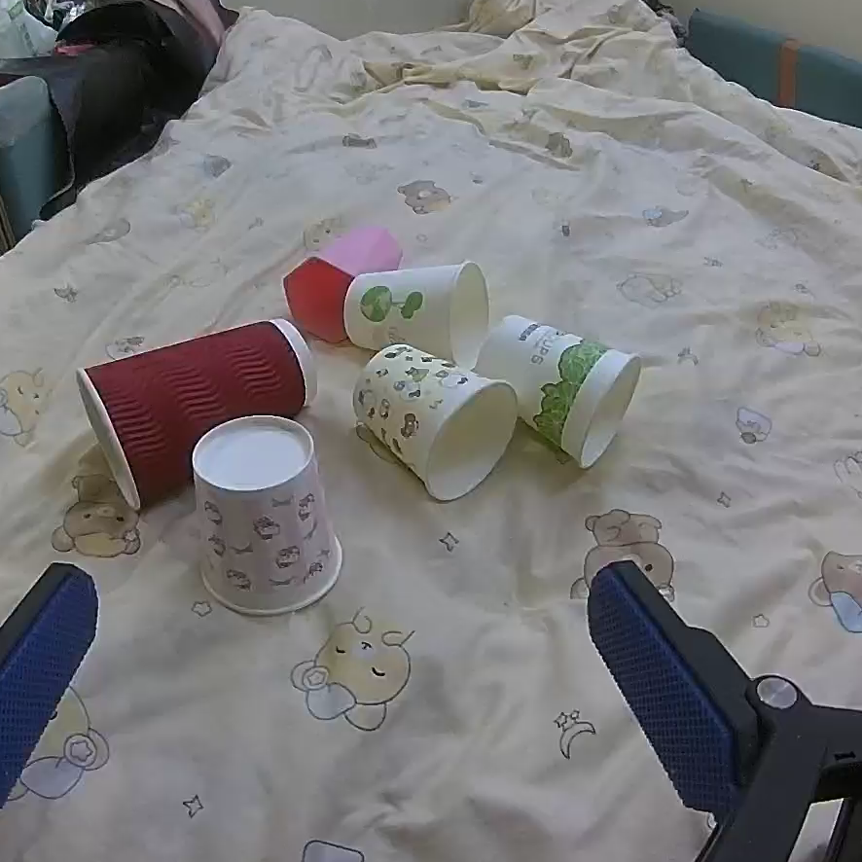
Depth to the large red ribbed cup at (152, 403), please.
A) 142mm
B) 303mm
B
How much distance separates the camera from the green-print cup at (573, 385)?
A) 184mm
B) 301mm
B
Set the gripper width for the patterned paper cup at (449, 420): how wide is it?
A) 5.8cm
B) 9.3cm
A
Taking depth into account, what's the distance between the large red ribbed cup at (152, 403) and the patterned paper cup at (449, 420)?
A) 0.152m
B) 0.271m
A
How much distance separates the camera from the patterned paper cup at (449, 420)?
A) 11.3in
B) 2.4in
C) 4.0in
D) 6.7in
A
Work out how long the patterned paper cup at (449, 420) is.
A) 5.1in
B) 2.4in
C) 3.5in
C
